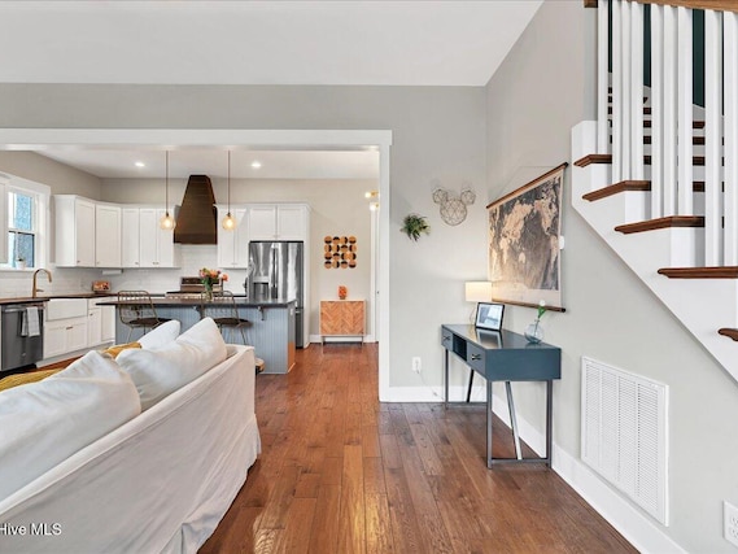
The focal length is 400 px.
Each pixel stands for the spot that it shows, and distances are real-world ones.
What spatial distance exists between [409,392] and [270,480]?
1757 mm

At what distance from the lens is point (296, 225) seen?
6.91 m

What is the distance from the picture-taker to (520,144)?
3080 millimetres

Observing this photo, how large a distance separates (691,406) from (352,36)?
3071mm

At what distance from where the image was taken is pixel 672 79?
1713mm

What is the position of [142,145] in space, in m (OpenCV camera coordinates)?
(-2.14, -1.23, 3.74)

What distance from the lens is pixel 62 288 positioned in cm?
634

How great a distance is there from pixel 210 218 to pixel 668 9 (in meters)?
6.70

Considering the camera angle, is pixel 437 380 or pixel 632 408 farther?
pixel 437 380

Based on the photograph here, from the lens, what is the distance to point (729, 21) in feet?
4.79

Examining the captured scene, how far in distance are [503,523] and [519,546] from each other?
0.57ft

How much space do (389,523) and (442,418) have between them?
153 cm

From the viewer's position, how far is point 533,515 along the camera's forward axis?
6.67 feet

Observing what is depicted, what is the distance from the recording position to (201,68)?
3481 millimetres

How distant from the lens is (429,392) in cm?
382

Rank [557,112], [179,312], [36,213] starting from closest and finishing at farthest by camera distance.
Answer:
[557,112], [179,312], [36,213]

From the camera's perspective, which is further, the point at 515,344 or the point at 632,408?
the point at 515,344

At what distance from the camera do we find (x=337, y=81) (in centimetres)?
372

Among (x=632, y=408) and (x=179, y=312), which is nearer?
(x=632, y=408)

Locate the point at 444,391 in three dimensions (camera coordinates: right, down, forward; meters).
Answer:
(0.70, 1.07, 3.80)

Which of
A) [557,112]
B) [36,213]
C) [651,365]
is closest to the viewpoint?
[651,365]

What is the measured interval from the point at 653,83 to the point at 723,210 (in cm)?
63

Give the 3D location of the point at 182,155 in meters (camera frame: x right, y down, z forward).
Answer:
(-2.84, -1.85, 6.05)
